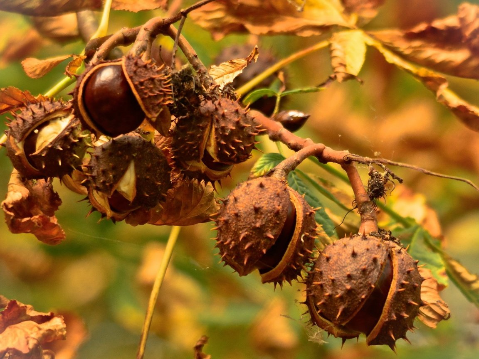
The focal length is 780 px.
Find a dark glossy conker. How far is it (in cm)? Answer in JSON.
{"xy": [110, 101], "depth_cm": 33.7}
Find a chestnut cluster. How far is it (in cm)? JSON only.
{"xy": [131, 134], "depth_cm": 36.3}
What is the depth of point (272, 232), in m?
0.352
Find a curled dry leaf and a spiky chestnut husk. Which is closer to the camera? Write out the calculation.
Curled dry leaf: at (179, 207), depth ≈ 42.3 cm
Spiky chestnut husk: at (364, 290), depth ≈ 34.5 cm
Comparison: 34.5 < 42.3
Closer to the camera: spiky chestnut husk
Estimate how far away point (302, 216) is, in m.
0.358
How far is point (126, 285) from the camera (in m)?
0.594
